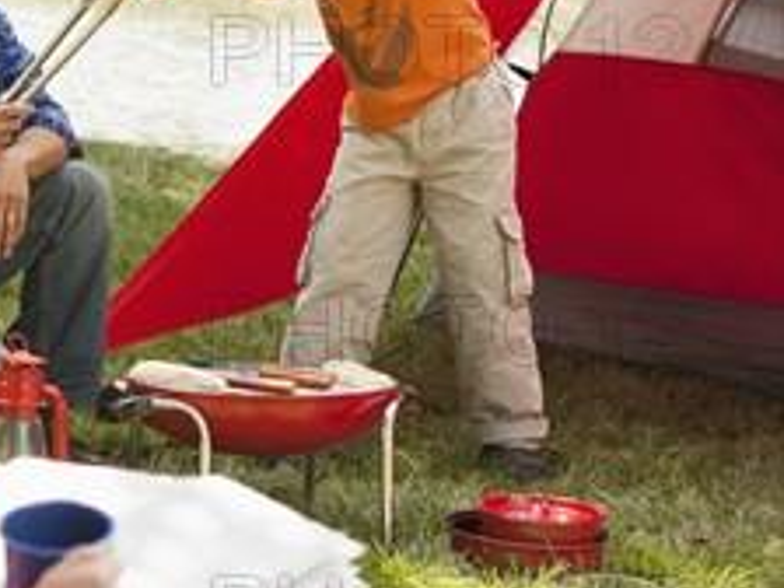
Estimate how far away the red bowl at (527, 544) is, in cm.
429.3
